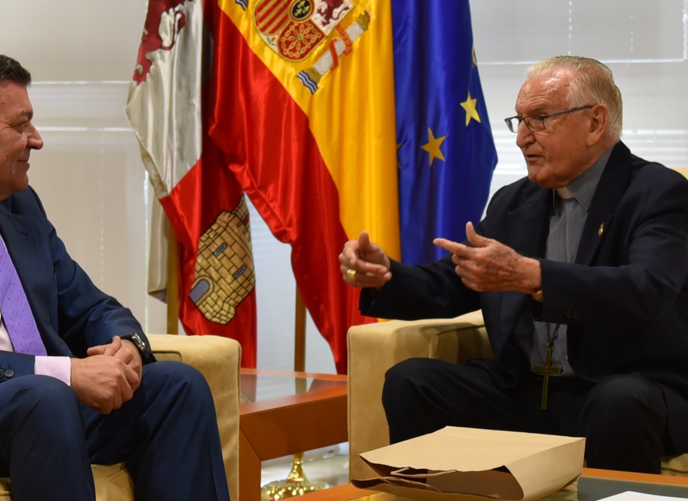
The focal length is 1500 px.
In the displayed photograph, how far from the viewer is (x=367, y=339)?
2.89 meters

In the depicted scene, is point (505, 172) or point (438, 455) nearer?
point (438, 455)

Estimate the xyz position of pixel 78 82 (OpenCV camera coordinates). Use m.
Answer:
(-0.77, -0.49, 4.36)

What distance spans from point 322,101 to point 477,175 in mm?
439

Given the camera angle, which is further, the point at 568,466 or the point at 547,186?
the point at 547,186

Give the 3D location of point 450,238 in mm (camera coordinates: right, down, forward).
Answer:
(277, -30, 3911)

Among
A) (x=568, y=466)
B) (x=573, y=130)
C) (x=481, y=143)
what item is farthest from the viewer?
(x=481, y=143)

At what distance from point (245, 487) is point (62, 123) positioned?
1.90m

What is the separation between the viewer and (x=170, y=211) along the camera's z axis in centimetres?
386

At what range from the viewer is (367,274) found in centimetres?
283

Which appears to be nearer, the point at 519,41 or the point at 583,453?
the point at 583,453

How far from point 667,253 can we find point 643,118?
1.37m

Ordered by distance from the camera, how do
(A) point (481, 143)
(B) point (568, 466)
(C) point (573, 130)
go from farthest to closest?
(A) point (481, 143), (C) point (573, 130), (B) point (568, 466)

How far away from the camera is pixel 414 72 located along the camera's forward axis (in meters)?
3.86

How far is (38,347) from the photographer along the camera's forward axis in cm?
253

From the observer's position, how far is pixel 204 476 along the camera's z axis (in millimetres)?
2422

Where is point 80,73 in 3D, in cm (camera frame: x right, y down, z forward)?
(-77, -52, 436)

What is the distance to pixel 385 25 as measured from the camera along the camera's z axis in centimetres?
384

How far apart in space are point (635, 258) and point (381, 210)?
1.25m

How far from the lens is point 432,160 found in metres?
3.84

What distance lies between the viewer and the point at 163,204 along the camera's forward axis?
12.7ft

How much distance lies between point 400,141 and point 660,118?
0.69m

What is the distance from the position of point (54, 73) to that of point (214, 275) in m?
0.92
